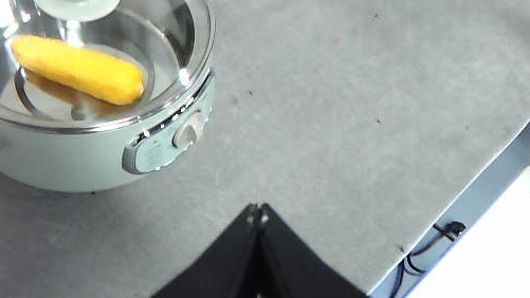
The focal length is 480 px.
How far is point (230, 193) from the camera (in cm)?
51.6
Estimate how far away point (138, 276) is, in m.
0.457
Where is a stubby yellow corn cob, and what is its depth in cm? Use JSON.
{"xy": [97, 74], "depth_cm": 45.6}
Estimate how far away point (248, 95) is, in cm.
58.5
